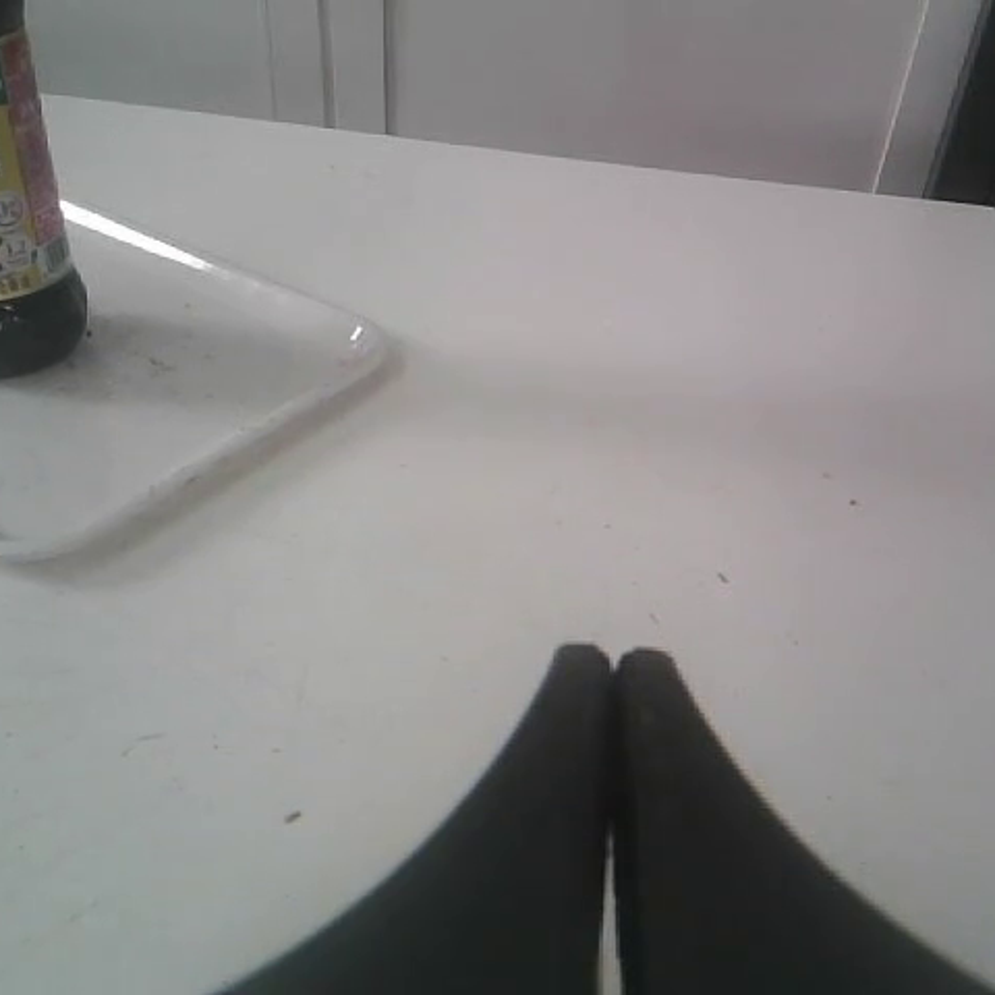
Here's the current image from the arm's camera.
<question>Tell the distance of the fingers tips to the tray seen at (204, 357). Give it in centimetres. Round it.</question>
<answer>38cm</answer>
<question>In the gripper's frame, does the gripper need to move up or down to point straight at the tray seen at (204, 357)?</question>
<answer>down</answer>
